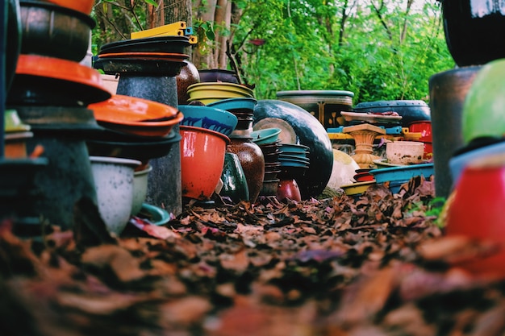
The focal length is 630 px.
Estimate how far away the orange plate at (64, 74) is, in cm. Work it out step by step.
Edges: (16, 71), (110, 92)
Physical span ~ 32.1 cm
Span in the image = sqrt((110 - 16)**2 + (92 - 71)**2) = 96 px
Distance from the camera = focal length * physical span / span in the image = 630 * 32.1 / 96 = 210.7 cm
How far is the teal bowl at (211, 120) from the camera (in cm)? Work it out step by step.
Edges: (178, 108), (237, 122)
Physical span ~ 40.8 cm
Span in the image = sqrt((237 - 178)**2 + (122 - 108)**2) = 61 px
Distance from the camera = focal length * physical span / span in the image = 630 * 40.8 / 61 = 421.4 cm
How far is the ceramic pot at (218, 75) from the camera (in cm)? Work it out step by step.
Edges: (199, 75), (237, 76)
Physical span ~ 38.3 cm
Span in the image = sqrt((237 - 199)**2 + (76 - 75)**2) = 38 px
Distance from the camera = focal length * physical span / span in the image = 630 * 38.3 / 38 = 635.0 cm
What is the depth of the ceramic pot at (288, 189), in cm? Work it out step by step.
Edges: (276, 193), (300, 193)
Physical span ~ 23.9 cm
Span in the image = 300 - 276 = 24 px
Distance from the camera = focal length * physical span / span in the image = 630 * 23.9 / 24 = 627.4 cm
